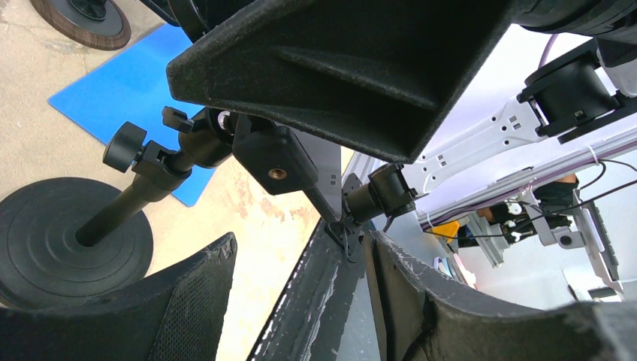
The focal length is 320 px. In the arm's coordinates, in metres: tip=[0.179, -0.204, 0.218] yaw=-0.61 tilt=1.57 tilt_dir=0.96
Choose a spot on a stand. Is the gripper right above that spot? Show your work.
Stand: at (73, 256)
Spot straight below the gripper: (117, 335)
Offset right in the image: about -0.057 m
Offset up in the image: about 0.041 m
Image right, in the arm's axes = (cos(yaw), sin(yaw)) = (cos(-0.61), sin(-0.61)) = (0.820, -0.573)
Image up, in the arm's axes = (-sin(yaw), cos(yaw)) = (0.573, 0.820)
Move = offset right * image right + offset up * image up = -0.057 * (0.820, -0.573) + 0.041 * (0.573, 0.820) = (-0.023, 0.066) m
Goal = tip + move = (0.179, -0.204) + (-0.023, 0.066) = (0.156, -0.138) m
Length of the move = sqrt((-0.023)^2 + 0.066^2) = 0.070 m
Lined up (within 0.02 m)? 0.070 >= 0.02, so no
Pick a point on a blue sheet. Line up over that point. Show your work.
Blue sheet: at (120, 94)
Spot straight below the gripper: (117, 335)
Offset right in the image: about -0.096 m
Offset up in the image: about 0.221 m
Image right, in the arm's axes = (cos(yaw), sin(yaw)) = (cos(-0.61), sin(-0.61)) = (0.820, -0.573)
Image up, in the arm's axes = (-sin(yaw), cos(yaw)) = (0.573, 0.820)
Move = offset right * image right + offset up * image up = -0.096 * (0.820, -0.573) + 0.221 * (0.573, 0.820) = (0.048, 0.236) m
Goal = tip + move = (0.179, -0.204) + (0.048, 0.236) = (0.227, 0.032) m
Length of the move = sqrt(0.048^2 + 0.236^2) = 0.241 m
Lined up before the move (within 0.02 m)? 0.241 >= 0.02, so no
